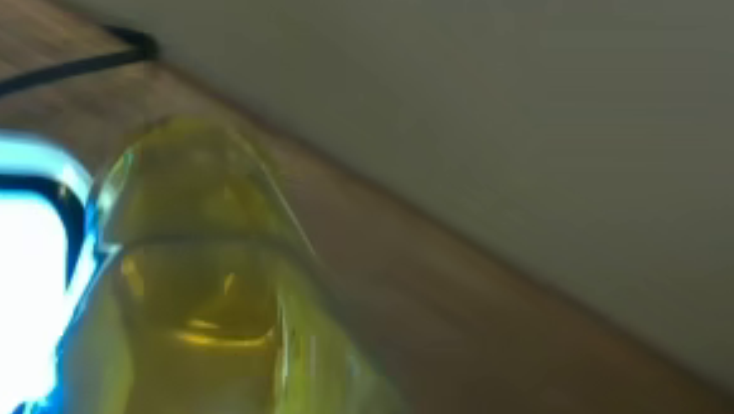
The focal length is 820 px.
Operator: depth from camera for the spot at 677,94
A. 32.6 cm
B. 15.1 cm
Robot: A
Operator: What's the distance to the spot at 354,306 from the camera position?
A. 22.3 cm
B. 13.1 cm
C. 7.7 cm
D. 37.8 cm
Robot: D
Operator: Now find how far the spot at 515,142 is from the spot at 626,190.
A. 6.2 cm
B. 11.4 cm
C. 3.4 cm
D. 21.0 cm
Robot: A
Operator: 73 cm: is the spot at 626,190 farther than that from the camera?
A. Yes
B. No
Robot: B
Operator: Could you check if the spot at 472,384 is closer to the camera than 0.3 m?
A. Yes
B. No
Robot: B
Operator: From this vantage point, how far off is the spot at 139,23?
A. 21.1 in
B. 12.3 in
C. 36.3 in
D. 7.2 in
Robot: B
